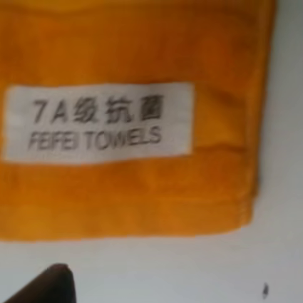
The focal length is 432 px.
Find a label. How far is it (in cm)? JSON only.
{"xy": [99, 123], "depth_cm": 18.6}
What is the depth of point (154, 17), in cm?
18.5
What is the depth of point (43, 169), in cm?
19.0
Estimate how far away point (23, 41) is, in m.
0.190
